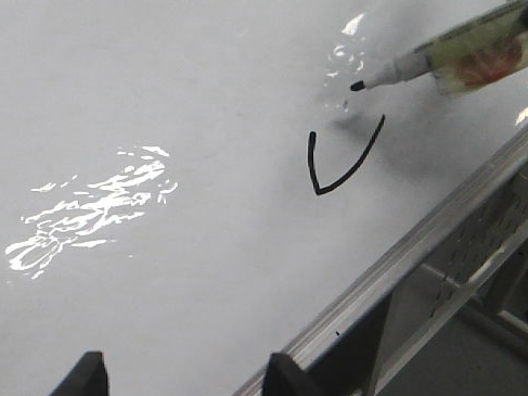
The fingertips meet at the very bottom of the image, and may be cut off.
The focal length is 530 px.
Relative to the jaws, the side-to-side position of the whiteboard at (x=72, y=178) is 2.0 inches to the left.
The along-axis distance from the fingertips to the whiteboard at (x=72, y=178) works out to 5.9 inches.
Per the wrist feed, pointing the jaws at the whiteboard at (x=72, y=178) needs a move up.
